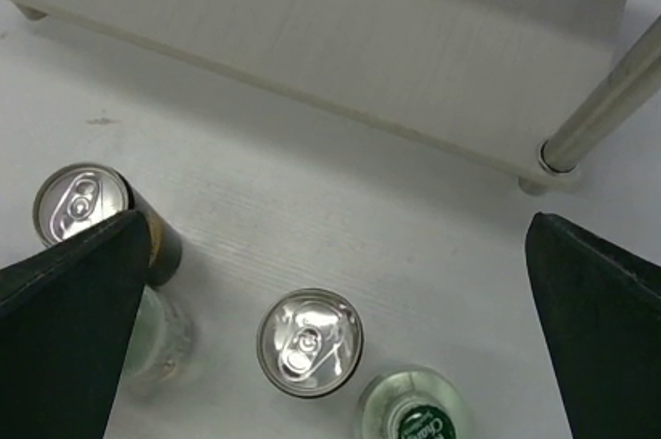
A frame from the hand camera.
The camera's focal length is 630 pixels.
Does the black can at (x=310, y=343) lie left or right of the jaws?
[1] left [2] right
1
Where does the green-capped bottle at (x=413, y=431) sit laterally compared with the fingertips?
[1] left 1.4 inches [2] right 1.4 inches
2
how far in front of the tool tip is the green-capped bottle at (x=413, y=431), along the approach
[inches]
0.3 inches.
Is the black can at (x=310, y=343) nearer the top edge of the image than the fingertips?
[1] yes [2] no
2
